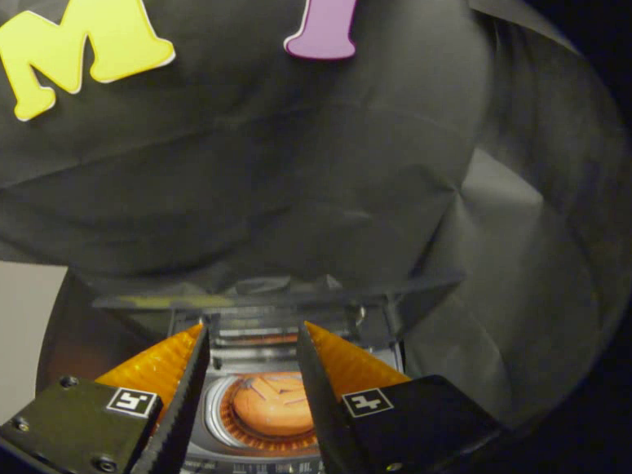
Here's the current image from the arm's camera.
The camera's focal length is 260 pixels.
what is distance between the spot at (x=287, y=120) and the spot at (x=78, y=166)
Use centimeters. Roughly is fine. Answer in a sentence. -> Between the spot at (x=287, y=120) and the spot at (x=78, y=166), the distance is 46 centimeters.
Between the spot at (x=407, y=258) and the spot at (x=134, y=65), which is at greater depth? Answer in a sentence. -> Of the spot at (x=407, y=258) and the spot at (x=134, y=65), the more remote from the camera is the spot at (x=407, y=258).
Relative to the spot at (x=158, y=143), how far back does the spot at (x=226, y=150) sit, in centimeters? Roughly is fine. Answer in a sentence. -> The additional distance from the camera to the spot at (x=226, y=150), beyond the spot at (x=158, y=143), is 9 centimeters.
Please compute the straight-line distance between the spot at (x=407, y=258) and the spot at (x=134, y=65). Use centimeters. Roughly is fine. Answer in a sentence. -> The distance from the spot at (x=407, y=258) to the spot at (x=134, y=65) is 87 centimeters.
